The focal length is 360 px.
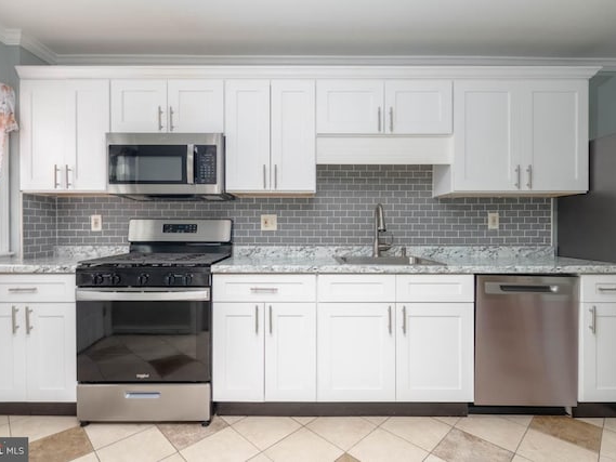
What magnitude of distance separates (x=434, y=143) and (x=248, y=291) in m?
1.55

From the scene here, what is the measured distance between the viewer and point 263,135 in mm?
2386

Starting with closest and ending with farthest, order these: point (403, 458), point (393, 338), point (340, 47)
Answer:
1. point (403, 458)
2. point (393, 338)
3. point (340, 47)

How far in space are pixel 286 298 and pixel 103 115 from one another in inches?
66.9

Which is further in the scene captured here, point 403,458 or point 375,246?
point 375,246

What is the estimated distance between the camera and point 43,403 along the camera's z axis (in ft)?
7.07

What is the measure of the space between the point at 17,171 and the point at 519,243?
359 centimetres

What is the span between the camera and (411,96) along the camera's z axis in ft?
7.88

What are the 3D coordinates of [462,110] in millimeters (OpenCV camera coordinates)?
(1013, -787, 2408)

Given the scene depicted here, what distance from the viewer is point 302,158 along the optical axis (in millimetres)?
2398

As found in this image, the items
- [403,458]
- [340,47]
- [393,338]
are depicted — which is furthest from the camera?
[340,47]

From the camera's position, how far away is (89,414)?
2.06m

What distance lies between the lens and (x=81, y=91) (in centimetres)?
236

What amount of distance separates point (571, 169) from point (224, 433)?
2698 millimetres

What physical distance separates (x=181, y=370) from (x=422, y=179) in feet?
6.88

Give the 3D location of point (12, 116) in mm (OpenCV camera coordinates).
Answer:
(-1895, -736, 2291)

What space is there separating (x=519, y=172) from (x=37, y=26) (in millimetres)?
3257

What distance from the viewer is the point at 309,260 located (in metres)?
2.42

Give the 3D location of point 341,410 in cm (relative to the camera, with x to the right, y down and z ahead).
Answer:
(20, 108, 220)

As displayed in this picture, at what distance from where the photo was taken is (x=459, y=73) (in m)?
2.39

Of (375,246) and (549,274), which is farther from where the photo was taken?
(375,246)

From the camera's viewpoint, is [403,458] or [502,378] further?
[502,378]

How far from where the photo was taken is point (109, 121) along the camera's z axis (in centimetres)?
237
